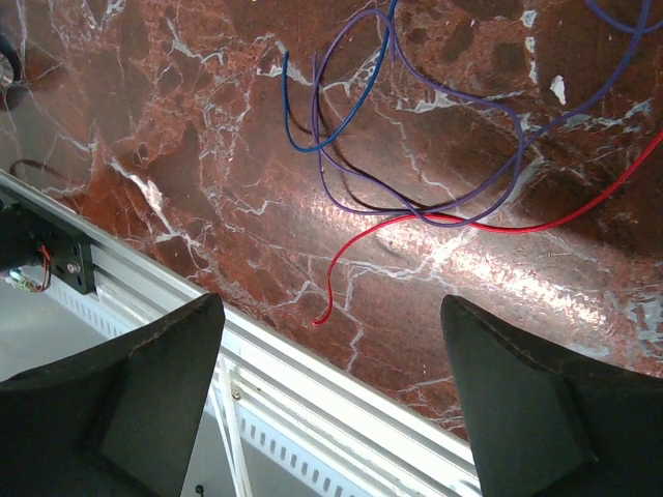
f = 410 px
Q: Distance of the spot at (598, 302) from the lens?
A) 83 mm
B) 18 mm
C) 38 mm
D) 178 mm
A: D)
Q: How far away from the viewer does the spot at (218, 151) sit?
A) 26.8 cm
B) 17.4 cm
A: A)
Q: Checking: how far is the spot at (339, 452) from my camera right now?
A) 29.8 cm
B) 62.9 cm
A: A)
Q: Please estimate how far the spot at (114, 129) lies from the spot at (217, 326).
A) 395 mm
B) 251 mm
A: B)
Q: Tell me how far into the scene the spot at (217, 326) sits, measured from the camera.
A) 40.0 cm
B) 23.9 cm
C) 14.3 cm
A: C)
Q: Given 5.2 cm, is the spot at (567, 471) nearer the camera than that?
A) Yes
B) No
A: B)
